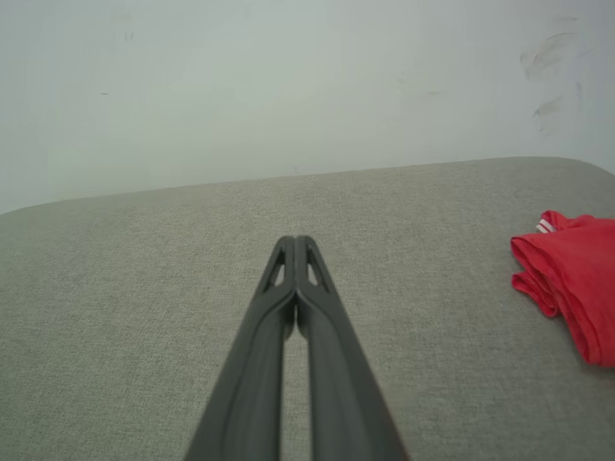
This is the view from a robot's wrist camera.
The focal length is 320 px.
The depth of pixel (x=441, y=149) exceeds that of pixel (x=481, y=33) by 12 cm.
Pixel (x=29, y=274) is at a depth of 36 cm.
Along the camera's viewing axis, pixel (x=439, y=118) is 61 cm out.
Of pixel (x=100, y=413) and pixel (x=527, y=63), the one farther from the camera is pixel (x=527, y=63).
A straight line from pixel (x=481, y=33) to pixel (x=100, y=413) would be 71 cm long.
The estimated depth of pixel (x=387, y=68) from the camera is 57 cm.
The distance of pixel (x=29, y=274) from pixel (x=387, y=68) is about 63 cm.
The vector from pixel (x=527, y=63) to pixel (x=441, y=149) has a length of 20 cm.
